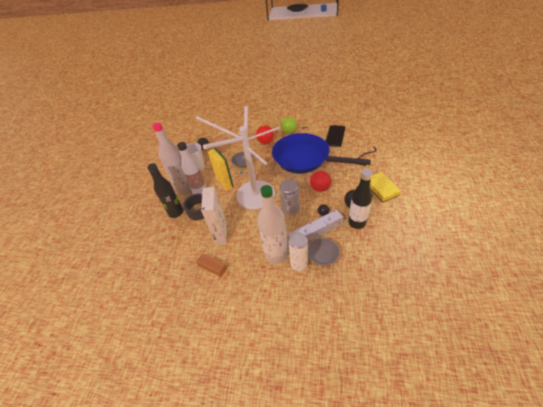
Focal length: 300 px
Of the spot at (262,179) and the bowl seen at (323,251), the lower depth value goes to the bowl seen at (323,251).
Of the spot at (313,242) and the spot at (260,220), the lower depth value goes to the spot at (260,220).
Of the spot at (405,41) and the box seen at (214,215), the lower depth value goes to the box seen at (214,215).
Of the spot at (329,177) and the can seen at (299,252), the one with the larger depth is the spot at (329,177).
